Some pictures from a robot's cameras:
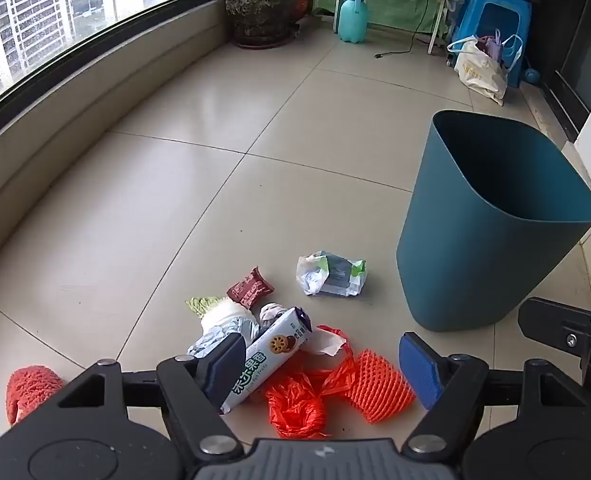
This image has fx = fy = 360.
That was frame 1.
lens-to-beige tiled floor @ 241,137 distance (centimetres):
85
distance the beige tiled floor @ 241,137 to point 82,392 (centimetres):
84
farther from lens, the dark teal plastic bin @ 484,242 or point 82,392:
dark teal plastic bin @ 484,242
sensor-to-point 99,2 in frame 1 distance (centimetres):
74
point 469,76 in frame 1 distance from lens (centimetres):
113
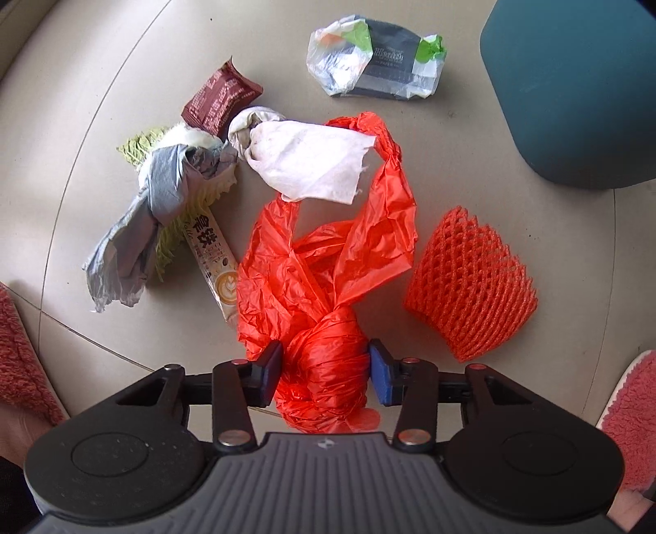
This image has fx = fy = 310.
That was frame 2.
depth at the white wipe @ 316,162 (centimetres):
14
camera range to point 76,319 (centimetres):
21
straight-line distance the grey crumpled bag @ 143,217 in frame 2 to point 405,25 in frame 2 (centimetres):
30
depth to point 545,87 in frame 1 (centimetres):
113
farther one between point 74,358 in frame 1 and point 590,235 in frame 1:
point 590,235 in frame 1
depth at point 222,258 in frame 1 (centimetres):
61
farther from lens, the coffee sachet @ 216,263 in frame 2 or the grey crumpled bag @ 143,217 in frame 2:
coffee sachet
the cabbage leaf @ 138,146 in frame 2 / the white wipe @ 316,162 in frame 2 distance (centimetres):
19
